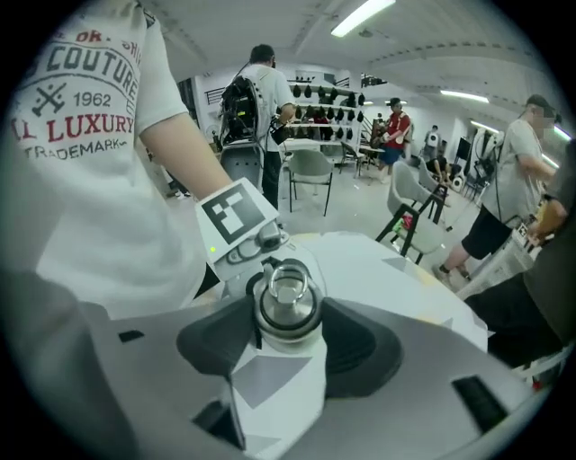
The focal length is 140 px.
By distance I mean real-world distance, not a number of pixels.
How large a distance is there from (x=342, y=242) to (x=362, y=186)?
2.403m

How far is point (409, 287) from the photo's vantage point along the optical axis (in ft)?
0.715

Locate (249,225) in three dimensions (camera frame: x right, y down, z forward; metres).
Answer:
(-0.045, -0.006, 0.145)

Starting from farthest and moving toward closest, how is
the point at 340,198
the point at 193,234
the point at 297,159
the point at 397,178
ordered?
1. the point at 340,198
2. the point at 193,234
3. the point at 297,159
4. the point at 397,178

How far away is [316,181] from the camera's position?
1.423 m

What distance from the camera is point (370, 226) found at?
1.475 metres

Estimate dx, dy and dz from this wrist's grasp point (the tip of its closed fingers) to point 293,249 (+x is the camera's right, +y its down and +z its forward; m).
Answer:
(0.011, -0.027, 0.076)

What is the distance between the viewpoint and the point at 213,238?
12.9 cm

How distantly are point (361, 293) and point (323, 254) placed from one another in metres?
0.118

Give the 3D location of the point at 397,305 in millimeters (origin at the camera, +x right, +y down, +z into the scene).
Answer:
(203, 143, 198)

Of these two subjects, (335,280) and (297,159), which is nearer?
(335,280)

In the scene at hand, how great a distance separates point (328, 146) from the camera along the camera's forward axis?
2867 mm

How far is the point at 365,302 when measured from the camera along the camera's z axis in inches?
8.43

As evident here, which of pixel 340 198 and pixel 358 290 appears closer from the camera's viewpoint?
pixel 358 290

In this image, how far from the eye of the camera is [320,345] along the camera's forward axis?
16.9 cm

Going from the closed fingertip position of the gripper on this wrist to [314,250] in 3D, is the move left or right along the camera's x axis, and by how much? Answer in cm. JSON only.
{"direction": "right", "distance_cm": 6.4}

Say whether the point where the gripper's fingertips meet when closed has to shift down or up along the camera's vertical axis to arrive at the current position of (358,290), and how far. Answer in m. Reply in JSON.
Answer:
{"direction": "down", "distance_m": 0.065}

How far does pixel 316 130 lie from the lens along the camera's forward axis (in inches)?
101.57

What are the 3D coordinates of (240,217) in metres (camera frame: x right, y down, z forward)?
(-0.055, -0.014, 0.142)

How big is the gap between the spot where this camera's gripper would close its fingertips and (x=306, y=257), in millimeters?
83

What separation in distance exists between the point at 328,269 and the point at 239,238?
20.9cm

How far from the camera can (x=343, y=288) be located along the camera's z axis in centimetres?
24.1

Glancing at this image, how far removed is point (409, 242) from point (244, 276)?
0.903 m

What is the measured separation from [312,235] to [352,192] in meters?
2.065

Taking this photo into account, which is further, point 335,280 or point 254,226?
point 335,280

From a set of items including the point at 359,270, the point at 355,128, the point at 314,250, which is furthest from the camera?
the point at 355,128

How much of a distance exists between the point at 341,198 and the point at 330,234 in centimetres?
178.9
